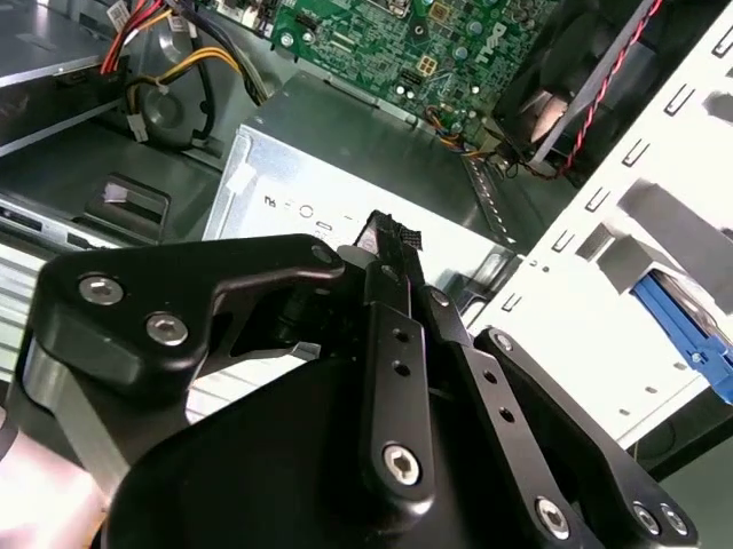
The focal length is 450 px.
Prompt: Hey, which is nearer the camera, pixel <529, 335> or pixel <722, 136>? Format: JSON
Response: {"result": "pixel <722, 136>"}

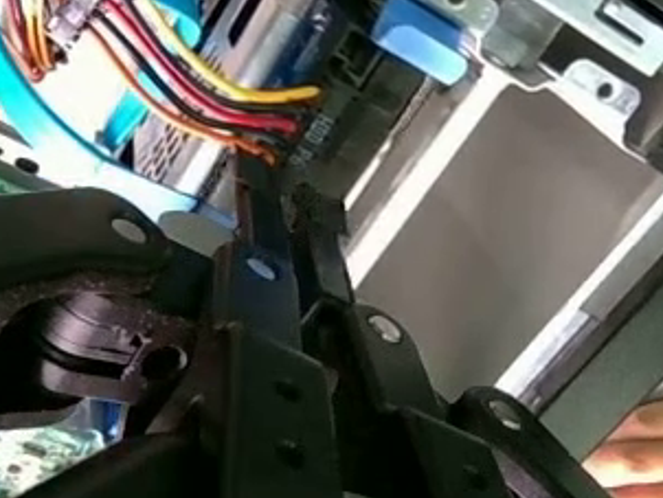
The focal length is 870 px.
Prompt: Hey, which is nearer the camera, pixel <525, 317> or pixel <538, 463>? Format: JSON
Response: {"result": "pixel <538, 463>"}

